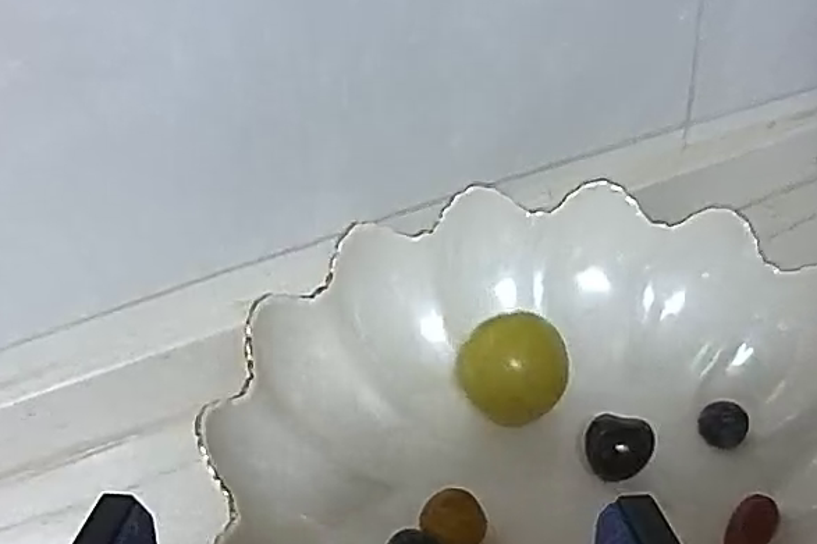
- Width of the green round fruit at (511, 365) please. Answer in inches.
- Looks like 1.9 in.
- Please report the distance between the lens and the blueberry at (620, 447). Answer in inches.
- About 13.2 in.
- Guess how far the white scalloped bowl at (350, 422) is from the lens. Answer in inches.
- It's 14.5 in away.
